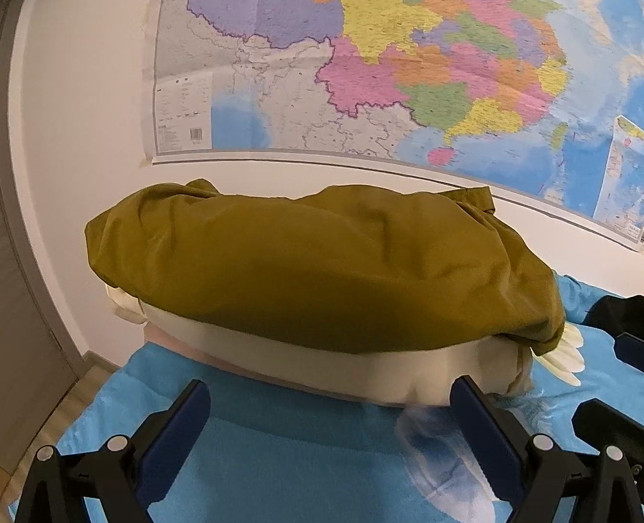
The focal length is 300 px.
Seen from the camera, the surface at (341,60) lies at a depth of 11.7 in.
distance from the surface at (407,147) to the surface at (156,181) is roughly 15.2 in
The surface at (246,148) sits 14.9 in from the camera.
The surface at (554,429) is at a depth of 6.3 in.
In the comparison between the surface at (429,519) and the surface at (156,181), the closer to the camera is the surface at (429,519).
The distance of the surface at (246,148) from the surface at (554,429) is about 18.5 in.
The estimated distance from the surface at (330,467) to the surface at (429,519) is 2.8 in.
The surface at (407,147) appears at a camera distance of 13.1 in.
